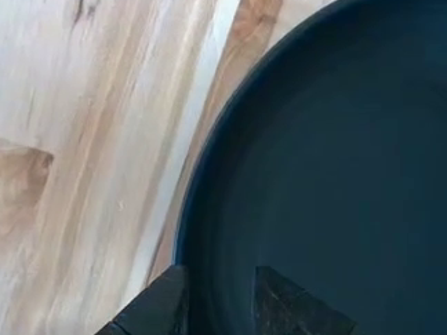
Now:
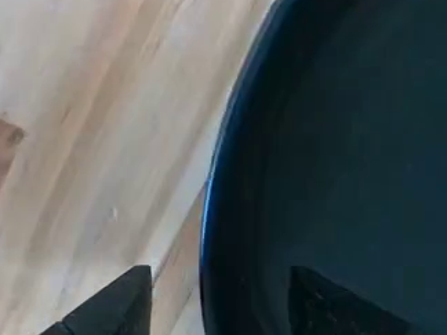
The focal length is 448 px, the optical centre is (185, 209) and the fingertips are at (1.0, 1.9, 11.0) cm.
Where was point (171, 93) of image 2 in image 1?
[147, 118]
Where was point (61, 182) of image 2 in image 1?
[81, 187]
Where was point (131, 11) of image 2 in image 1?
[113, 69]
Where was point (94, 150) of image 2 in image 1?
[101, 163]
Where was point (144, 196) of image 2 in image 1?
[139, 191]
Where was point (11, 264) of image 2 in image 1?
[54, 250]
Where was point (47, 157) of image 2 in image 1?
[71, 171]
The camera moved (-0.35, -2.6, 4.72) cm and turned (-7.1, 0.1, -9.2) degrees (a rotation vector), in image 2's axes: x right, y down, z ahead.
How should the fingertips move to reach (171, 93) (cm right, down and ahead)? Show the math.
In image 1: (147, 118)
Lens distortion: small
Corrected for the turn = (147, 118) rotated by (7.1, -0.1, 9.2) degrees = (165, 53)
Parallax in y = 53 - 93 = -40 px
Pixels from centre = 53 - 209 = -156 px
Depth = (focal length · move down - pixels from centre · move ahead) / parallax = (448 · (-2.6) - (-156) · 4.72) / (-40) = (-1164.8 - (-736.32)) / (-40) = -428.48 / (-40) = 10.7 cm
Right of the camera = (x - centre x) · depth / focal length = (171 - 185) · 10.7 / 448 = -0.3 cm
Down from the camera = (y - centre y) · depth / focal length = (93 - 209) · 10.7 / 448 = -2.8 cm
From the fingertips = (right, down, depth) - fingertips = (-0.3, -2.8, 10.7) - (1.0, 1.9, 11.0) = (-1.3, -4.7, -0.3) cm
Between the fingers? no
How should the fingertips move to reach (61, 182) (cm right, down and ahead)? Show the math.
In image 1: (81, 187)
Lens distortion: small
Corrected for the turn = (81, 187) rotated by (7.1, -0.1, 9.2) degrees = (88, 114)
Parallax in y = 114 - 182 = -68 px
Pixels from centre = 114 - 209 = -95 px
Depth = (focal length · move down - pixels from centre · move ahead) / parallax = (448 · (-2.6) - (-95) · 4.72) / (-68) = (-1164.8 - (-448.4)) / (-68) = -716.4 / (-68) = 10.5 cm
Right of the camera = (x - centre x) · depth / focal length = (61 - 185) · 10.5 / 448 = -2.9 cm
Down from the camera = (y - centre y) · depth / focal length = (182 - 209) · 10.5 / 448 = -0.6 cm
From the fingertips = (right, down, depth) - fingertips = (-2.9, -0.6, 10.5) - (1.0, 1.9, 11.0) = (-3.9, -2.5, -0.5) cm
Between the fingers? no
